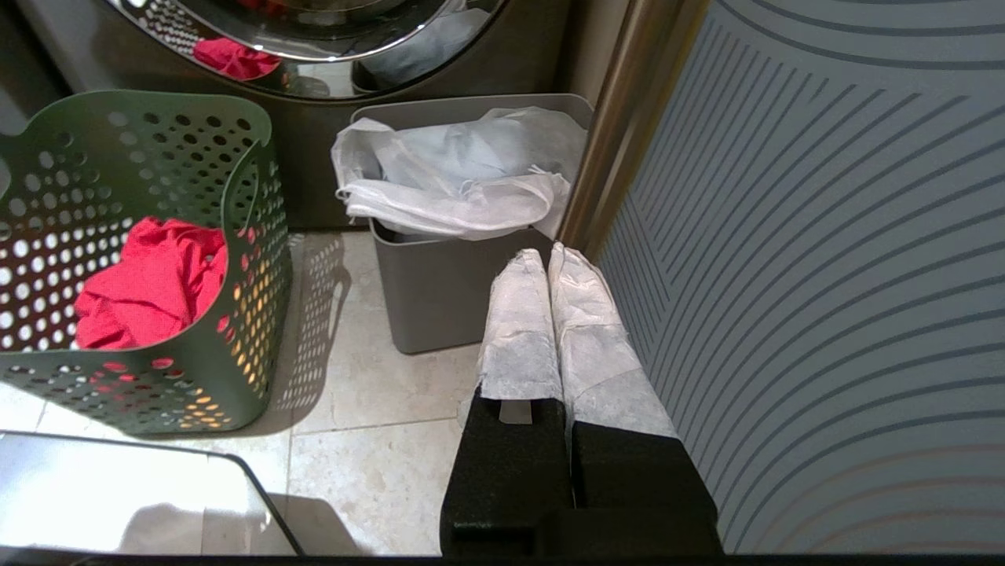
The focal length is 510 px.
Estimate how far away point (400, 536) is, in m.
0.663
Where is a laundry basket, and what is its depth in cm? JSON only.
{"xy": [123, 156], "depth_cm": 69.8}
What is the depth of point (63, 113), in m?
0.623
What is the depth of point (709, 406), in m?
0.359
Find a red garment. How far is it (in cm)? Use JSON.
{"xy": [235, 60], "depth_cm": 65.1}
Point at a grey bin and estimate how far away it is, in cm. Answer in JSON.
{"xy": [437, 272], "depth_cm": 63.8}
